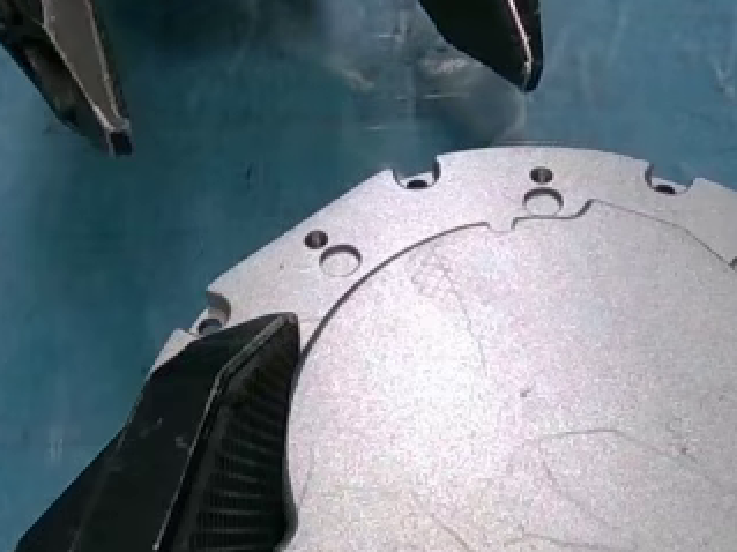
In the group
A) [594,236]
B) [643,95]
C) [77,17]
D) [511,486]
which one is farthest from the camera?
[643,95]

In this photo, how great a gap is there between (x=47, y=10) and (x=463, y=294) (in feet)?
0.279

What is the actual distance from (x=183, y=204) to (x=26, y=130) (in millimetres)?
47

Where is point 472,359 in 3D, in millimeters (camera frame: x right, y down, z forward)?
(11, 9, 94)

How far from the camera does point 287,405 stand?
0.304 feet

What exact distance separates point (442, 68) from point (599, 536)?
14.8 centimetres

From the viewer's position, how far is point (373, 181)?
116 mm

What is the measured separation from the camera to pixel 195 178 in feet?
0.612

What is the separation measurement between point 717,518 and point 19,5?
12.4 cm

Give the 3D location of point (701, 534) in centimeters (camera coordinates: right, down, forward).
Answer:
(2.9, 2.3, 7.9)

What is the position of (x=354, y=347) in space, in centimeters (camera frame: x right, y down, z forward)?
(-0.1, 0.8, 9.6)

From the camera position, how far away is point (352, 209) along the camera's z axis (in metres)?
0.113

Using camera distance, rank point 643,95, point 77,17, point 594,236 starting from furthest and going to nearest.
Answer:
1. point 643,95
2. point 77,17
3. point 594,236

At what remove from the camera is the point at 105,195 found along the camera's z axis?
185 millimetres

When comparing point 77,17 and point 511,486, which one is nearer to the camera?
point 511,486

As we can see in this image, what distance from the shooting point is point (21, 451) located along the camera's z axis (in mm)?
148

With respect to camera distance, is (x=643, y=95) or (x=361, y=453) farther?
(x=643, y=95)

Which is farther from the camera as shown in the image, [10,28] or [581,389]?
[10,28]

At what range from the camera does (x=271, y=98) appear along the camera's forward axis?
203 millimetres

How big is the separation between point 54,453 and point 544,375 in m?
0.089

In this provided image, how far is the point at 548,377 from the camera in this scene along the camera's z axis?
0.091 m

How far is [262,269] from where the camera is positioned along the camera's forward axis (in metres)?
0.109

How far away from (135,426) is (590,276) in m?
0.052
